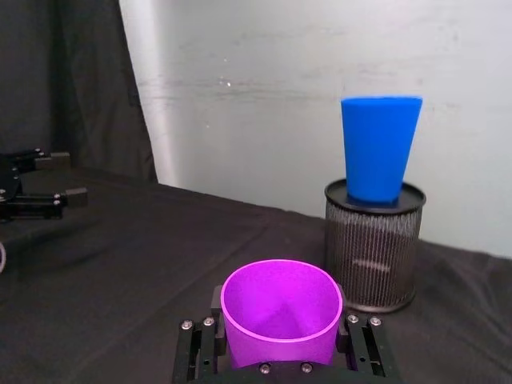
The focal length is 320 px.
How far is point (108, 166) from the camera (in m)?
0.883
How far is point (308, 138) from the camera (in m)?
0.744
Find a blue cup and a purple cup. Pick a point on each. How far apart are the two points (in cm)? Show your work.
Blue cup: pixel (379, 124), depth ≈ 23.5 cm
Purple cup: pixel (282, 304), depth ≈ 16.0 cm
Offset across the image ≈ 13.4 cm
Depth offset = 23.5 - 16.0 = 7.5 cm
Straight-line distance = √(offset across the image² + depth offset²) = √(13.4² + 7.5²) = 15.4 cm
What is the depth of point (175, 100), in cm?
93.5
